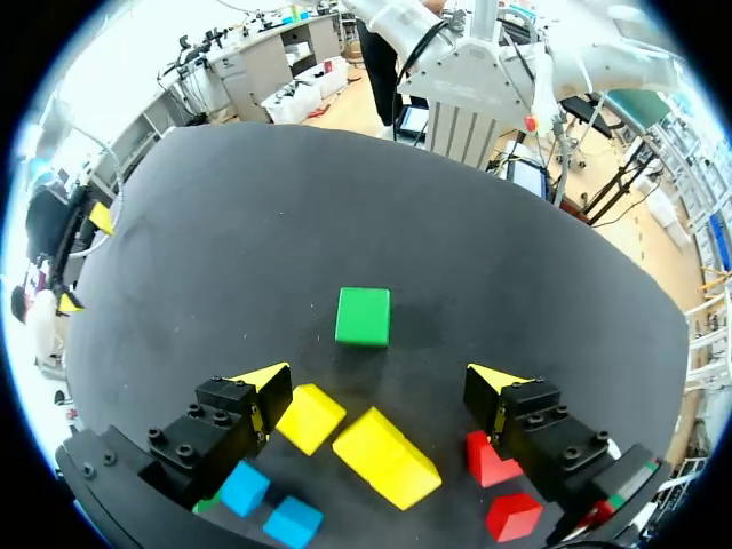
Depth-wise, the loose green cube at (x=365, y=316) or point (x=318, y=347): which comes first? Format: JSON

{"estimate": "loose green cube at (x=365, y=316)"}

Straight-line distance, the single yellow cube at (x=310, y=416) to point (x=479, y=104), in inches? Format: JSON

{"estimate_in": 20.2}

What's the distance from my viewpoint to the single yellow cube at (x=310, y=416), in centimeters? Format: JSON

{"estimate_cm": 11.7}

